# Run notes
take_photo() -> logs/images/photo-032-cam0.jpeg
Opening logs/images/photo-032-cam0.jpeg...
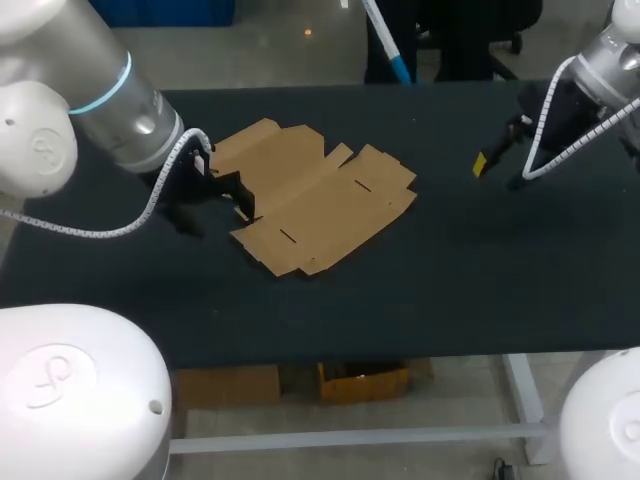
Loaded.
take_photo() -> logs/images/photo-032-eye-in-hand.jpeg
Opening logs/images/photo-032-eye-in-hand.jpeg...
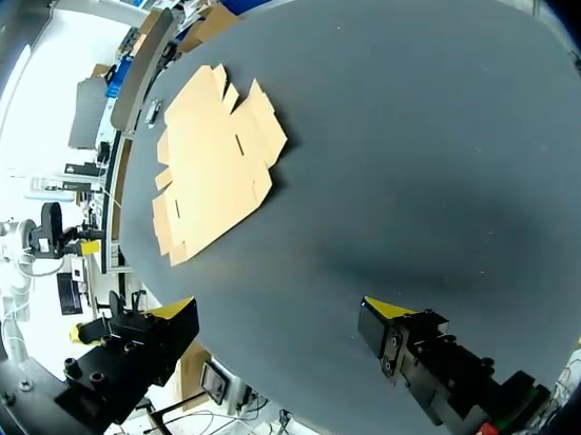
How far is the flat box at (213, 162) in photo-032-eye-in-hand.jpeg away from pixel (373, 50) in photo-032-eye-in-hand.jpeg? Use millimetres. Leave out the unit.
295
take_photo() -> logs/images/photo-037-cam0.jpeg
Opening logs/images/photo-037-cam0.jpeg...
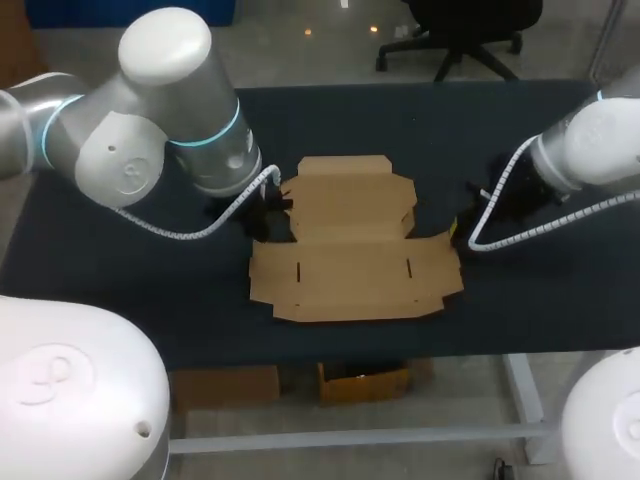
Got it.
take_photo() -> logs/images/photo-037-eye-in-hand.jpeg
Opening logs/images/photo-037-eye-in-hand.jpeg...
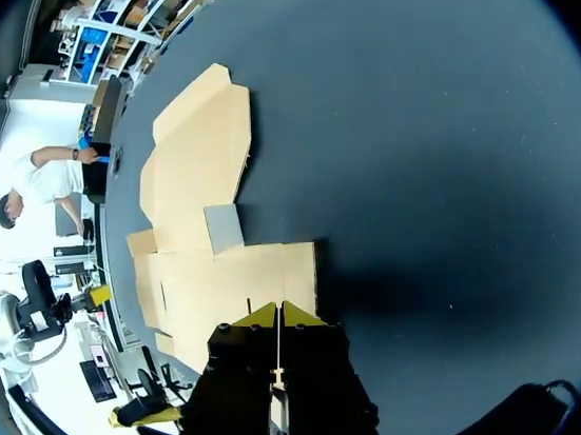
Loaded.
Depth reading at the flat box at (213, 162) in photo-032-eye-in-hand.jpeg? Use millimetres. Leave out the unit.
343
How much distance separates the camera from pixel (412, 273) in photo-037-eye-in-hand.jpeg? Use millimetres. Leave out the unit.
113
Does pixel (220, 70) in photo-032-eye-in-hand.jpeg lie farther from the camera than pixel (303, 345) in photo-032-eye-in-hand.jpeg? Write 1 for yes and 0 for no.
1
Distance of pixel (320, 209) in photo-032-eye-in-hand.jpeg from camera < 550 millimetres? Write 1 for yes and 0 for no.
1
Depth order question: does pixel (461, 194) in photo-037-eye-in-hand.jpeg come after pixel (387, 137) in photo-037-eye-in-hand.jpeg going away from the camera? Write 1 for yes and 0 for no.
0
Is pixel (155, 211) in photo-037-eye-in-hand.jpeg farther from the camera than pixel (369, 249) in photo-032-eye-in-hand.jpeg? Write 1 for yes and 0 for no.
1
